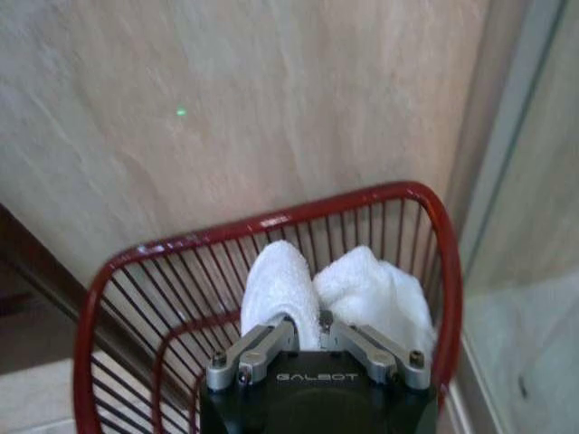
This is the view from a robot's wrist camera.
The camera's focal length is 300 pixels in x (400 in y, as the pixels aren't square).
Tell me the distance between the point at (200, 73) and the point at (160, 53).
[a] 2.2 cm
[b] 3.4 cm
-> b
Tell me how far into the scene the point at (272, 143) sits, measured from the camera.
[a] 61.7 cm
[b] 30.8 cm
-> b
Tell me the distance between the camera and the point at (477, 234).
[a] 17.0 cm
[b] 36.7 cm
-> b
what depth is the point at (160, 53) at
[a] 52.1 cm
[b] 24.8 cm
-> b
